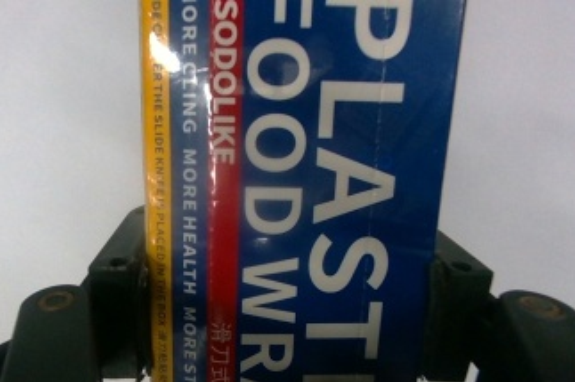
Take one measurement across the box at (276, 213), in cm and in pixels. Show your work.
Real span ≈ 4.5 cm
Edges: (148, 213), (437, 213)
Span in pixels = 437 − 148 = 289 px
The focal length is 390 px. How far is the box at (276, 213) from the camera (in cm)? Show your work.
Distance = focal length × real span / span in pixels = 390 × 4.5 / 289 = 6.1 cm
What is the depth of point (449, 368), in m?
0.07
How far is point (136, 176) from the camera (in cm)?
21.1
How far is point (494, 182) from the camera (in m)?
0.21
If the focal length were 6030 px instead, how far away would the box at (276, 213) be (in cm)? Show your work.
Distance = focal length × real span / span in pixels = 6030 × 4.5 / 289 = 93.9 cm
